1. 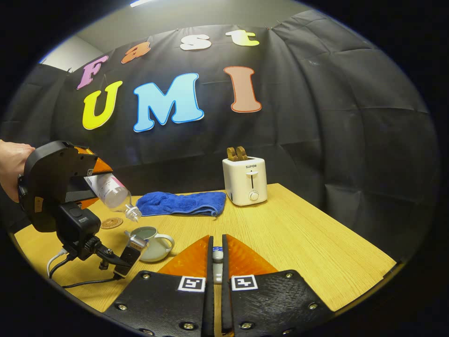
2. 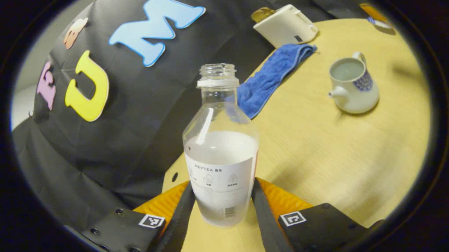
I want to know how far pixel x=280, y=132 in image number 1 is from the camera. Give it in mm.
approximately 683 mm
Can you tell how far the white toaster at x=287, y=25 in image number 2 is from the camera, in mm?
approximately 313 mm
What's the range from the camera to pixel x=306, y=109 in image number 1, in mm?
approximately 568 mm
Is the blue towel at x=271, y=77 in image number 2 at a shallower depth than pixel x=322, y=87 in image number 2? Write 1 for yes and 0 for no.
0
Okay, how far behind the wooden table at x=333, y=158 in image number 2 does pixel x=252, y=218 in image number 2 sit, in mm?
approximately 29 mm
